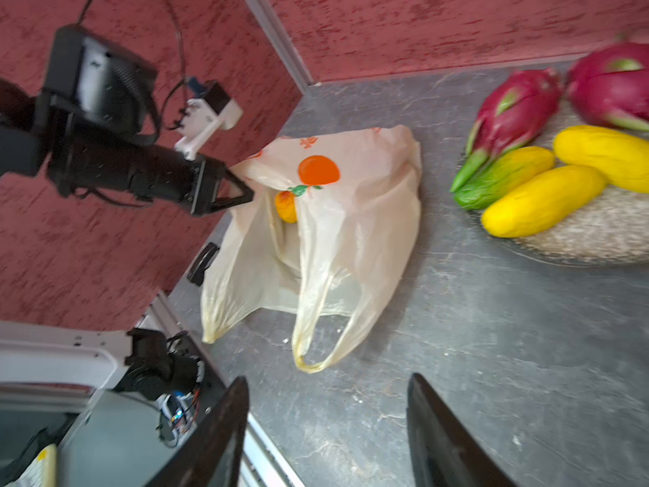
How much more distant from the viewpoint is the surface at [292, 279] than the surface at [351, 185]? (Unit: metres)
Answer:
about 0.149 m
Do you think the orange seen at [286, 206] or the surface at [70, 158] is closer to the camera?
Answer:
the surface at [70, 158]
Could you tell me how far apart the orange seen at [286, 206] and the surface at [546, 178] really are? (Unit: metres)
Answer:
about 0.365 m
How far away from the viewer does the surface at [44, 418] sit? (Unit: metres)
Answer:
about 0.629 m
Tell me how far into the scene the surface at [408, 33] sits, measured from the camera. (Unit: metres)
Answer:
about 0.577 m
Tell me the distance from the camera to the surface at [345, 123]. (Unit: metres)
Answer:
about 0.657 m
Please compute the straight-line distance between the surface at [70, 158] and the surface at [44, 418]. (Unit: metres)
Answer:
about 0.720 m
